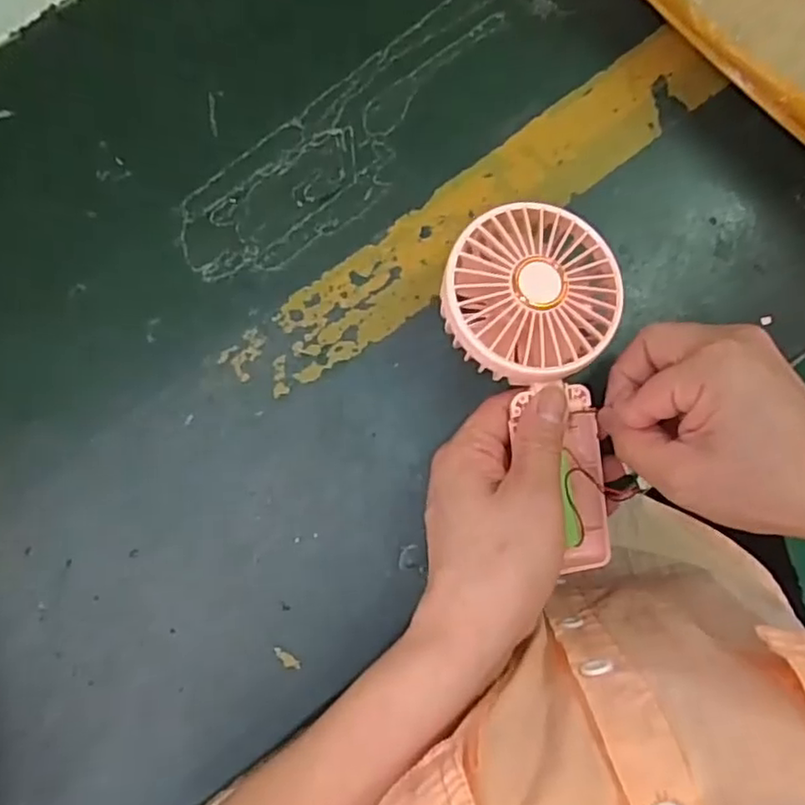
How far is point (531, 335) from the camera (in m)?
0.32
